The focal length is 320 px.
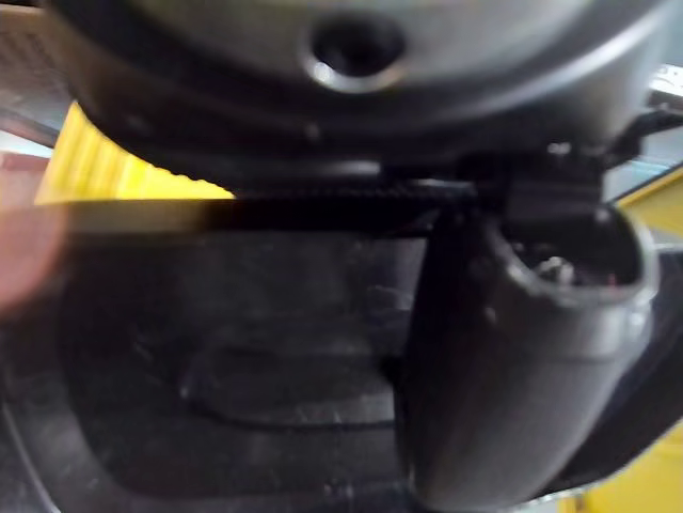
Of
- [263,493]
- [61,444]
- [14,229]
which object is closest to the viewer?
[14,229]

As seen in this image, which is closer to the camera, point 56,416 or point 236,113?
point 236,113

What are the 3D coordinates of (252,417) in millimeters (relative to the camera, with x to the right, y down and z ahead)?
(-29, 40, 90)

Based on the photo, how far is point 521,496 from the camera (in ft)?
0.21

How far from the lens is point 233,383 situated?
8.4 centimetres

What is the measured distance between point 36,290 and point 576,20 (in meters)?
0.10

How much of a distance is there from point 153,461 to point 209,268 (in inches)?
2.62

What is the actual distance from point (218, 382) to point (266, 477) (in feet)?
0.13

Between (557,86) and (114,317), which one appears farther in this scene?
(114,317)

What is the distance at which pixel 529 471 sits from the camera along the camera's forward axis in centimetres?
5.9

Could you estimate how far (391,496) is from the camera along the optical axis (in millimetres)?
132

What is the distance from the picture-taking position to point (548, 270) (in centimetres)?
4.6

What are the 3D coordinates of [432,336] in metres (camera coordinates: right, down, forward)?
(0.015, 0.012, 0.063)

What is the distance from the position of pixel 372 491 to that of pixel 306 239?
0.299ft

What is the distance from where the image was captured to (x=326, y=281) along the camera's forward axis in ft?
0.24

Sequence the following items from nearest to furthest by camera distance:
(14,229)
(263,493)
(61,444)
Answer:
1. (14,229)
2. (61,444)
3. (263,493)

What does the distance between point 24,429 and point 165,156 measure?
0.09 m

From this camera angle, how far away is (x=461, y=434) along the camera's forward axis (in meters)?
0.06

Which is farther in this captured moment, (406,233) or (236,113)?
(406,233)

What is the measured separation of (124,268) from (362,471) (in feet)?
0.29

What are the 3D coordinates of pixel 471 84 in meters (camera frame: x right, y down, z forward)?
(0.014, -0.023, 0.038)

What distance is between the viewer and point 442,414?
63 mm

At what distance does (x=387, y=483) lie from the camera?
104mm
